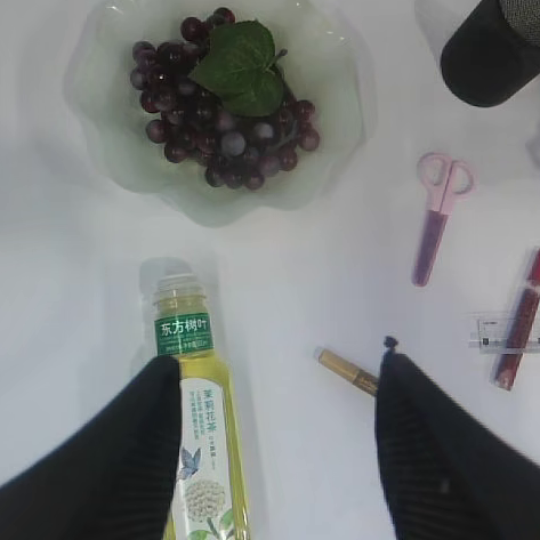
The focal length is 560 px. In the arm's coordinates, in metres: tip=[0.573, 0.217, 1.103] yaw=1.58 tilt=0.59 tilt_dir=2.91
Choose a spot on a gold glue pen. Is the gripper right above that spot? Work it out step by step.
Gold glue pen: pixel (362, 379)
Where the gripper would land: (211, 372)
Error right in the image: about 0.124 m
Error up in the image: about -0.006 m
Image right, in the arm's axes = (cos(yaw), sin(yaw)) = (cos(1.58), sin(1.58)) = (-0.009, 1.000)
Image up, in the arm's axes = (-sin(yaw), cos(yaw)) = (-1.000, -0.009)
Move = error right * image right + error up * image up = 0.124 * (-0.009, 1.000) + (-0.006) * (-1.000, -0.009) = (0.005, 0.124) m
New position = tip + move = (0.573, 0.217) + (0.005, 0.124) = (0.578, 0.341) m
Distance to move = sqrt(0.005^2 + 0.124^2) = 0.124 m
Lined up (within 0.02 m)? 0.124 >= 0.02, so no
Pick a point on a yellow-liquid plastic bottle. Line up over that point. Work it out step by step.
Yellow-liquid plastic bottle: pixel (209, 500)
Where the gripper would land: (211, 372)
Error right in the image: about 0.001 m
Error up in the image: about -0.082 m
Image right, in the arm's axes = (cos(yaw), sin(yaw)) = (cos(1.58), sin(1.58)) = (-0.009, 1.000)
Image up, in the arm's axes = (-sin(yaw), cos(yaw)) = (-1.000, -0.009)
Move = error right * image right + error up * image up = 0.001 * (-0.009, 1.000) + (-0.082) * (-1.000, -0.009) = (0.082, 0.002) m
New position = tip + move = (0.573, 0.217) + (0.082, 0.002) = (0.655, 0.219) m
Distance to move = sqrt(0.082^2 + 0.002^2) = 0.082 m
Lined up to begin with (within 0.02 m)? 0.082 >= 0.02, so no
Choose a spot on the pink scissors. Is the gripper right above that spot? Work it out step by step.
Pink scissors: pixel (448, 179)
Where the gripper would land: (211, 372)
Error right in the image: about 0.213 m
Error up in the image: about 0.170 m
Image right, in the arm's axes = (cos(yaw), sin(yaw)) = (cos(1.58), sin(1.58)) = (-0.009, 1.000)
Image up, in the arm's axes = (-sin(yaw), cos(yaw)) = (-1.000, -0.009)
Move = error right * image right + error up * image up = 0.213 * (-0.009, 1.000) + 0.170 * (-1.000, -0.009) = (-0.172, 0.211) m
New position = tip + move = (0.573, 0.217) + (-0.172, 0.211) = (0.401, 0.428) m
Distance to move = sqrt((-0.172)^2 + 0.211^2) = 0.272 m
Lined up (within 0.02 m)? 0.272 >= 0.02, so no
